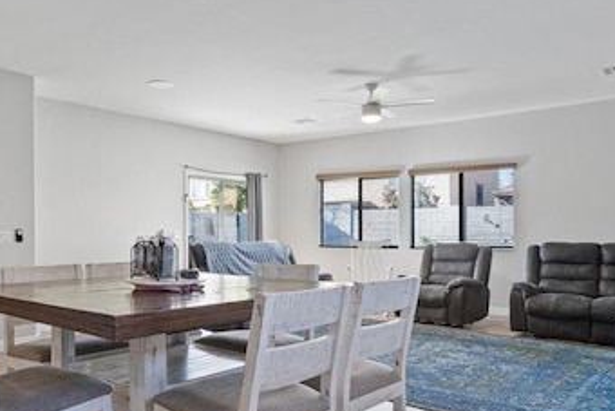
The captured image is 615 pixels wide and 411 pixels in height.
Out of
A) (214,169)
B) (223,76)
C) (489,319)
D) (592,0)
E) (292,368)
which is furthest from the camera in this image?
(214,169)

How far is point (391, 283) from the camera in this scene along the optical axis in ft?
6.08

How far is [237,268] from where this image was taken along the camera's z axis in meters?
6.04

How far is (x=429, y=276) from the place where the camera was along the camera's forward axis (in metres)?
6.65

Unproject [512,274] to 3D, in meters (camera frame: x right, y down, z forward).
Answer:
(2.50, 0.86, 6.75)

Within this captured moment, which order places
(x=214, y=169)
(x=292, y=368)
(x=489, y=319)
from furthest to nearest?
(x=214, y=169)
(x=489, y=319)
(x=292, y=368)

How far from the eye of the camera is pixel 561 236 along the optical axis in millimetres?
6458

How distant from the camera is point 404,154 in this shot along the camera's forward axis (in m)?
7.59

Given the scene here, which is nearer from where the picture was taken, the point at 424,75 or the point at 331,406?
the point at 331,406

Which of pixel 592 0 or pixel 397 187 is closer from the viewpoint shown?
pixel 592 0

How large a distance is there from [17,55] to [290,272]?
318cm

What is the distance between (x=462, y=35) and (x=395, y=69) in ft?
2.88

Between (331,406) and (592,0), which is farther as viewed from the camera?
(592,0)

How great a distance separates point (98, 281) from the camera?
2.56 metres

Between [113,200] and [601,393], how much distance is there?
17.0ft

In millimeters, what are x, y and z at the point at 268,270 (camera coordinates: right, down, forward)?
(-200, 331, 2684)

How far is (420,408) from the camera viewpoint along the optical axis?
10.5 ft

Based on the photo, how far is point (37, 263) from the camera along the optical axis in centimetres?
519

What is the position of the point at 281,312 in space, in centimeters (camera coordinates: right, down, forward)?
(-7, 29, 143)

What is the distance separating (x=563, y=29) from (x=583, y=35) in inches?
9.1

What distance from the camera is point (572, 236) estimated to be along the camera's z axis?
252 inches

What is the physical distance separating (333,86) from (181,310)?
4134 mm

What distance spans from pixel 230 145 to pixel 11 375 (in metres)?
6.31
